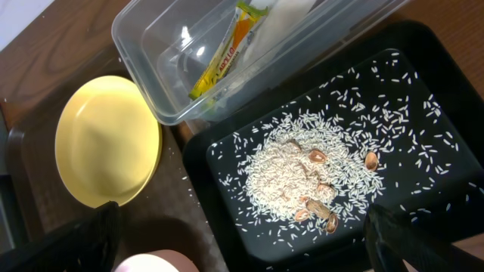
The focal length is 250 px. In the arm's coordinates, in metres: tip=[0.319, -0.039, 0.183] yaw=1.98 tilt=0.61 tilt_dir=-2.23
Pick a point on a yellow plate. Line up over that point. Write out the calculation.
Yellow plate: at (108, 134)
Spot straight below the gripper: (294, 181)
Gap right in the picture ~ -0.265 m
Gap up in the picture ~ 0.058 m
Picture right, in the arm's axes = (cos(yaw), sin(yaw)) = (cos(1.98), sin(1.98)) = (-0.398, 0.917)
Picture up, in the arm's axes = (-sin(yaw), cos(yaw)) = (-0.917, -0.398)
Move = gap right * picture right + gap up * picture up = -0.265 * (-0.398, 0.917) + 0.058 * (-0.917, -0.398) = (0.052, -0.266) m
New position = tip + move = (0.319, -0.039) + (0.052, -0.266) = (0.371, -0.305) m
Length of the move = sqrt(0.052**2 + (-0.266)**2) = 0.271 m
Already lined up (within 0.02 m)? 0.271 >= 0.02, so no
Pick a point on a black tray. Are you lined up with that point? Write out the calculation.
Black tray: at (407, 37)
Spot straight below the gripper: (294, 181)
Gap right in the picture ~ 0.113 m
Gap up in the picture ~ 0.146 m
Picture right, in the arm's axes = (cos(yaw), sin(yaw)) = (cos(1.98), sin(1.98)) = (-0.398, 0.917)
Picture up, in the arm's axes = (-sin(yaw), cos(yaw)) = (-0.917, -0.398)
Move = gap right * picture right + gap up * picture up = 0.113 * (-0.398, 0.917) + 0.146 * (-0.917, -0.398) = (-0.179, 0.046) m
New position = tip + move = (0.319, -0.039) + (-0.179, 0.046) = (0.140, 0.007) m
Length of the move = sqrt((-0.179)**2 + 0.046**2) = 0.185 m
Lined up (within 0.02 m)? 0.185 >= 0.02, so no
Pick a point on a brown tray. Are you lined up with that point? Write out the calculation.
Brown tray: at (165, 225)
Spot straight below the gripper: (294, 181)
Gap right in the picture ~ -0.167 m
Gap up in the picture ~ -0.063 m
Picture right, in the arm's axes = (cos(yaw), sin(yaw)) = (cos(1.98), sin(1.98)) = (-0.398, 0.917)
Picture up, in the arm's axes = (-sin(yaw), cos(yaw)) = (-0.917, -0.398)
Move = gap right * picture right + gap up * picture up = -0.167 * (-0.398, 0.917) + (-0.063) * (-0.917, -0.398) = (0.124, -0.128) m
New position = tip + move = (0.319, -0.039) + (0.124, -0.128) = (0.443, -0.167) m
Length of the move = sqrt(0.124**2 + (-0.128)**2) = 0.178 m
Lined up (within 0.02 m)? 0.178 >= 0.02, so no
